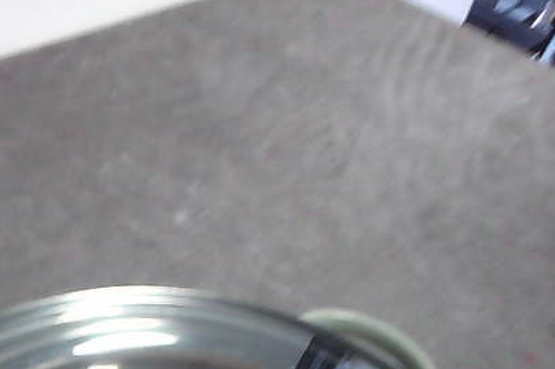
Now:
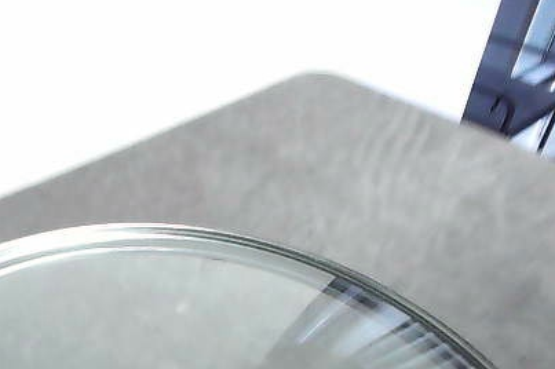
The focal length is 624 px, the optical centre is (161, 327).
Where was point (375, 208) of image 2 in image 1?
[401, 121]
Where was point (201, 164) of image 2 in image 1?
[197, 55]
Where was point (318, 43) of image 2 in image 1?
out of view
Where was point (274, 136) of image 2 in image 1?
[280, 32]
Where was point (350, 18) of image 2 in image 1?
out of view
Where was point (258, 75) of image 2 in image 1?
out of view
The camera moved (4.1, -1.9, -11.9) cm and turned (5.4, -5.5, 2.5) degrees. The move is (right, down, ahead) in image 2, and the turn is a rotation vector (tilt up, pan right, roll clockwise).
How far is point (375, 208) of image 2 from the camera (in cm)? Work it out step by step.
In image 1: (401, 121)
Lens distortion: small
With the camera's turn undone = (401, 121) rotated by (-5.4, 5.5, -2.5) degrees = (457, 166)
Parallax in x = 457 - 375 = 82 px
Pixels from centre = 457 - 161 = 296 px
Depth = (focal length * move right - pixels from centre * move ahead) / parallax = (624 * 4.1 - 296 * (-11.9)) / 82 = (2558.4 - (-3522.4)) / 82 = 6080.8 / 82 = 74.2 cm
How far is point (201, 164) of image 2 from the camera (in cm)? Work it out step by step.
In image 1: (197, 55)
Lens distortion: small
With the camera's turn undone = (197, 55) rotated by (-5.4, 5.5, -2.5) degrees = (245, 118)
Parallax in y = 118 - 164 = -46 px
Pixels from centre = 118 - 327 = -209 px
Depth = (focal length * move down - pixels from centre * move ahead) / parallax = (624 * (-1.9) - (-209) * (-11.9)) / (-46) = (-1185.6 - 2487.1) / (-46) = -3672.7 / (-46) = 79.8 cm
